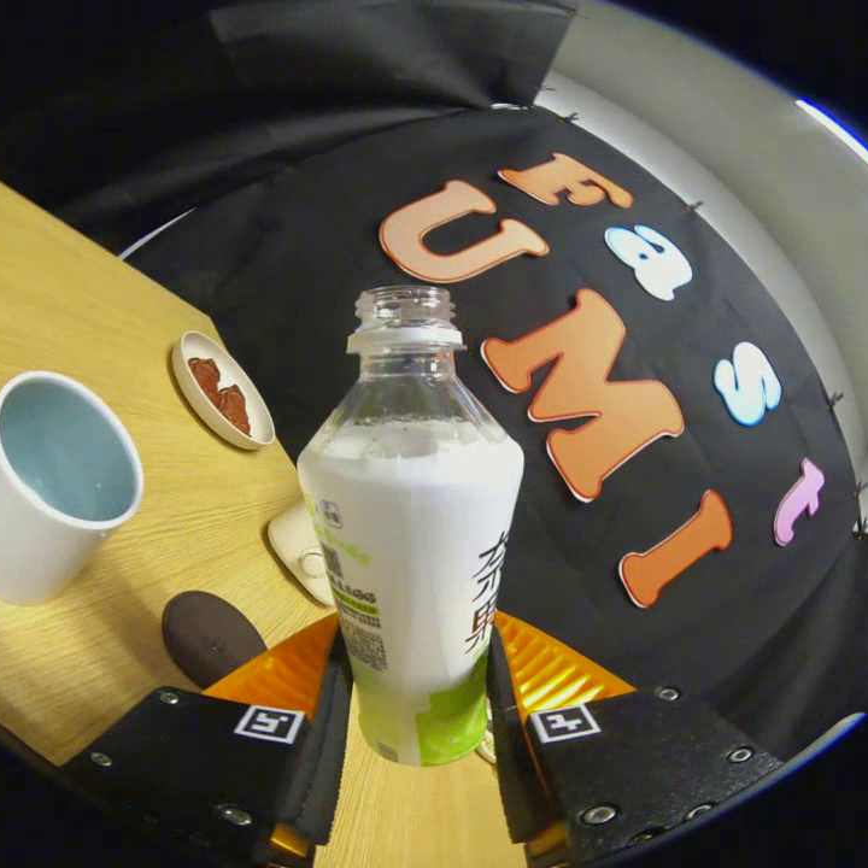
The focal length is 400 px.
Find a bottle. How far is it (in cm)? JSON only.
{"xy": [411, 531], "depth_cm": 8.2}
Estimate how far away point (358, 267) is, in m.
0.67
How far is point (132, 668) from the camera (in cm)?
15.0
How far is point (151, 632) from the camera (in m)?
0.19
